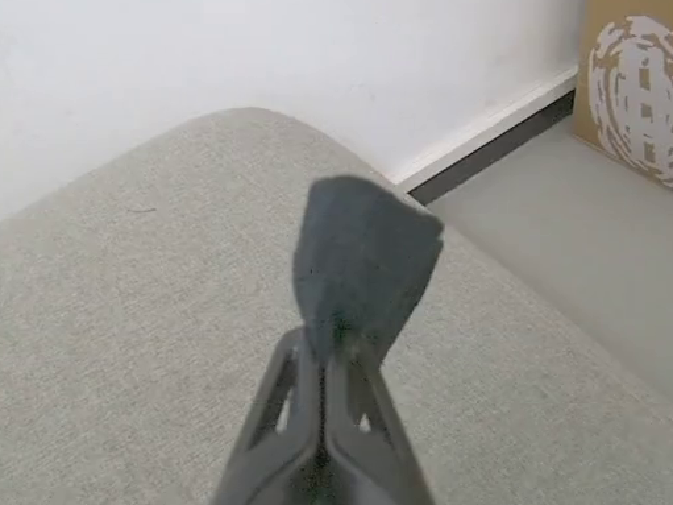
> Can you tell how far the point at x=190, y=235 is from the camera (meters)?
0.400
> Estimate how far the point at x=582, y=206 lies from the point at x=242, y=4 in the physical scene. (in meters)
0.468
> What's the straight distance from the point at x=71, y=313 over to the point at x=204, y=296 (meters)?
0.080
